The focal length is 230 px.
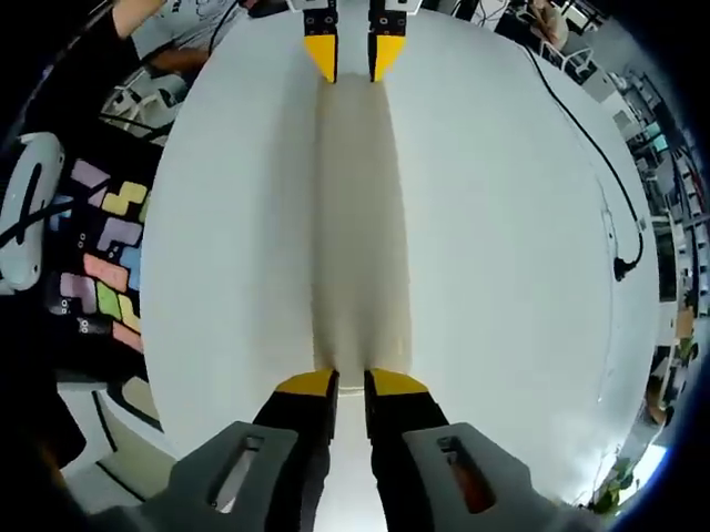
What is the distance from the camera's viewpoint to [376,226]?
13.0 cm

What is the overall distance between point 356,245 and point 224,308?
0.348ft

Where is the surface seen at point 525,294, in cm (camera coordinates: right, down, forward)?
(15.2, 2.5, 16.3)

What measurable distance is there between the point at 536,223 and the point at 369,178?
17.4 cm

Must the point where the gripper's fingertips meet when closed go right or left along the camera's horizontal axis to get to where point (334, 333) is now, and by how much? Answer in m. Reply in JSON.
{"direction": "left", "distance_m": 0.021}

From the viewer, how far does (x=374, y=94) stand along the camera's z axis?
14.4 centimetres

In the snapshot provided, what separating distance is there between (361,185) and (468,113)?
0.561 feet

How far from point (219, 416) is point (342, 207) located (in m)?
0.18

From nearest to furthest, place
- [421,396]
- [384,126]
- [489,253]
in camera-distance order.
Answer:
[421,396] < [384,126] < [489,253]

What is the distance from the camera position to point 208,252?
0.15 m

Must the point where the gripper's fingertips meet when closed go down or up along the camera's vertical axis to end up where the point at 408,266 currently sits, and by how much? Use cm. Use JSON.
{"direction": "up", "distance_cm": 5.4}

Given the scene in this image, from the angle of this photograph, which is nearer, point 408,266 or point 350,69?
point 408,266

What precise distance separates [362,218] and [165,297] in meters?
0.17

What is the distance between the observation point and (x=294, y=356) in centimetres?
14.8

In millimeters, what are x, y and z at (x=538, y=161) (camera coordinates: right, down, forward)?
(214, -120, 184)

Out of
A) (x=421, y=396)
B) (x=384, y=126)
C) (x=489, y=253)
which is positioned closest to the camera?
(x=421, y=396)

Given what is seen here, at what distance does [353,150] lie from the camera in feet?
0.44

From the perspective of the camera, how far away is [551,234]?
17.3 cm

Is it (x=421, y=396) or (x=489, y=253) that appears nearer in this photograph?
(x=421, y=396)

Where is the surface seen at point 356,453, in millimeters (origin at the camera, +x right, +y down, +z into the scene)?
(4, 148, 140)

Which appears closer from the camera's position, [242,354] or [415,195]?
[242,354]

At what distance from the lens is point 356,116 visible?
0.453ft

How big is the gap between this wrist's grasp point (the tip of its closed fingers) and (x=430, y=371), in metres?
0.06

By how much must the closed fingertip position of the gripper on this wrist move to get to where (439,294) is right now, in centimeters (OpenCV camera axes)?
(5.2, -3.5, 3.1)

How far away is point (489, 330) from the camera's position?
0.516ft

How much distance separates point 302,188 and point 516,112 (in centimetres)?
28.4

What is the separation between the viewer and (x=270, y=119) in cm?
17.1
